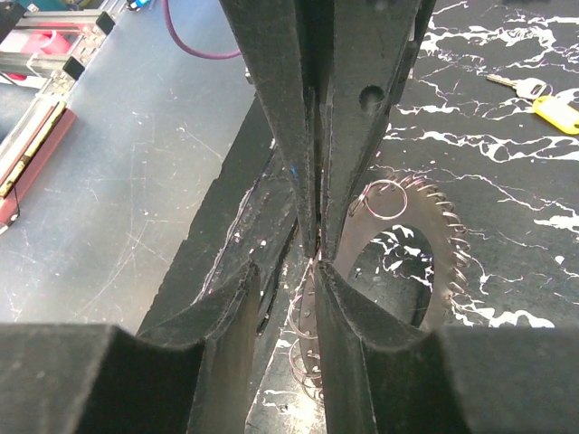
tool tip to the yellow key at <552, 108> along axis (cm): 20.8
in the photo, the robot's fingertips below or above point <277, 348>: above
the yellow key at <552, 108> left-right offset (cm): 24.4 right
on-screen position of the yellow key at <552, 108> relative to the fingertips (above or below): above
